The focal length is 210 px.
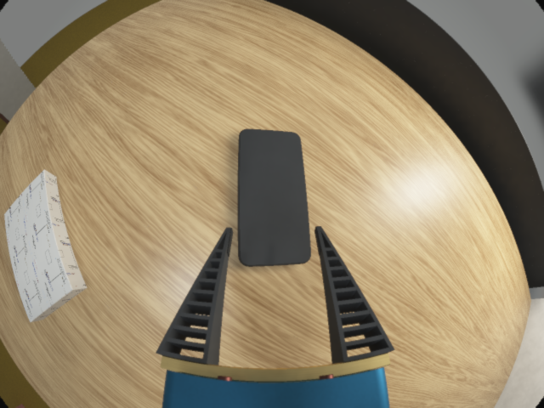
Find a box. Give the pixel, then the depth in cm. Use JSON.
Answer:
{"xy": [51, 248], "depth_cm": 12.6}

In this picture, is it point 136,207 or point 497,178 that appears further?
point 497,178

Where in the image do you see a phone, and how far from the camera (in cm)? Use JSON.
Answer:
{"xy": [272, 200], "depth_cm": 20.7}

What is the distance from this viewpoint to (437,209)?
267 millimetres

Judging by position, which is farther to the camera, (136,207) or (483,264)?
(483,264)

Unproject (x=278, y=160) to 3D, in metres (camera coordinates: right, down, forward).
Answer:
(0.007, -0.047, 0.220)

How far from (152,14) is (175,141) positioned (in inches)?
16.37

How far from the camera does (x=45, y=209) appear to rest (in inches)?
5.23

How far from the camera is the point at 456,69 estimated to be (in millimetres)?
278

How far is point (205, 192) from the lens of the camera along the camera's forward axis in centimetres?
20.4

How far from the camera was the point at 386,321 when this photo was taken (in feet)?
0.67

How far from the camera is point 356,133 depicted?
26.5cm

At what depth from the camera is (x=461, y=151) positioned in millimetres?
339

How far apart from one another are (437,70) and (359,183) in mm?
436

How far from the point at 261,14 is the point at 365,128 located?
35.0cm

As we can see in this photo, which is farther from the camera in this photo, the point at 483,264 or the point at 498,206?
the point at 498,206

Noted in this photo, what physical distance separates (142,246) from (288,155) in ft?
0.60

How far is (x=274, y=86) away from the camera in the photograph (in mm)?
261

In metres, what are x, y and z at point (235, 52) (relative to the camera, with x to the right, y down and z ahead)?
(-0.060, -0.245, 0.269)
